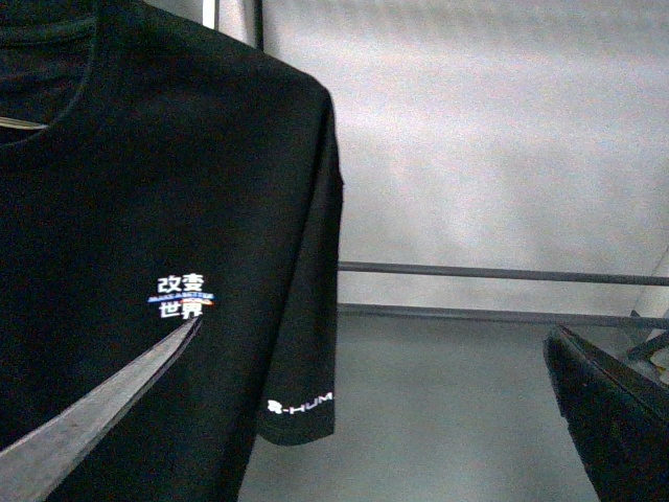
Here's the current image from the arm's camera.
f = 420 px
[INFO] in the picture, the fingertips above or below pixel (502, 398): above
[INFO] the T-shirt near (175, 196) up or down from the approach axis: down
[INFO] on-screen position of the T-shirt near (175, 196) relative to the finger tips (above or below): above
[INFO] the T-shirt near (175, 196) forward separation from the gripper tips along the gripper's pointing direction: 19.5 cm
